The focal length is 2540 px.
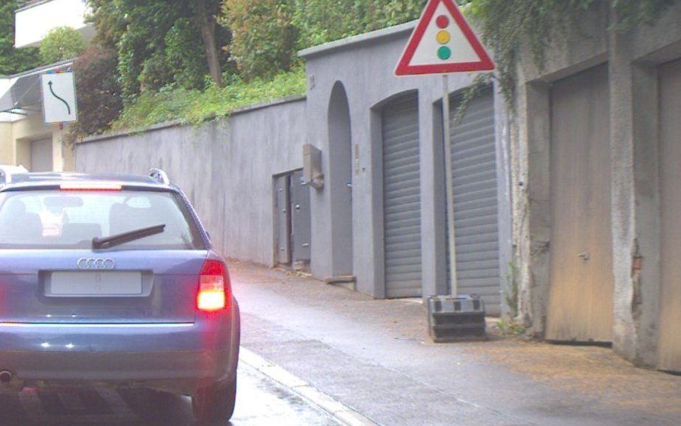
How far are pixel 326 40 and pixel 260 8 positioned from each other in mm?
2410

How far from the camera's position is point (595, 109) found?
1975cm

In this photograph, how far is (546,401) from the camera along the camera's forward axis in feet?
50.8

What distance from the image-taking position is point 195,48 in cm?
4211

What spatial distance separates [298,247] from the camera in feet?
104

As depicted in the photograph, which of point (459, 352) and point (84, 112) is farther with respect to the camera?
point (84, 112)

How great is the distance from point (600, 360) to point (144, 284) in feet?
17.2

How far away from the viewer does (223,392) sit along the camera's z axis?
13.7m

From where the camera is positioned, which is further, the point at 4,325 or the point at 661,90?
the point at 661,90

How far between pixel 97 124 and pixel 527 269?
2620cm

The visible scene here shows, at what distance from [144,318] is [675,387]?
4.13 metres

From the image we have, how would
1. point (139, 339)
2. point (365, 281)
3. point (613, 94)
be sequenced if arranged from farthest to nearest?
1. point (365, 281)
2. point (613, 94)
3. point (139, 339)

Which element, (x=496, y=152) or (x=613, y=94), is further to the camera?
(x=496, y=152)

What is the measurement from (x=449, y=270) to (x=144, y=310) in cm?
1070

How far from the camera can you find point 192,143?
126ft

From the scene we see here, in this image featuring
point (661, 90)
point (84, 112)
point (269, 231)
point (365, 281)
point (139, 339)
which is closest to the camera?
point (139, 339)

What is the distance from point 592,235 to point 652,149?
229 cm

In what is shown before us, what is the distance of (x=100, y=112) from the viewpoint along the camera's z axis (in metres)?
44.3

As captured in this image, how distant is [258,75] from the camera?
42160 millimetres

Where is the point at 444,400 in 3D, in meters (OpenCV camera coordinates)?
(0.64, 1.15, 15.80)

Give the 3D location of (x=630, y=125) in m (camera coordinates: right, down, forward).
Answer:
(2.11, -0.63, 18.67)

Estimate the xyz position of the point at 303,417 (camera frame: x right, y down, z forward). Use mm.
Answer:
(-223, 1222, 15260)

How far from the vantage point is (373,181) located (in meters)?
27.2
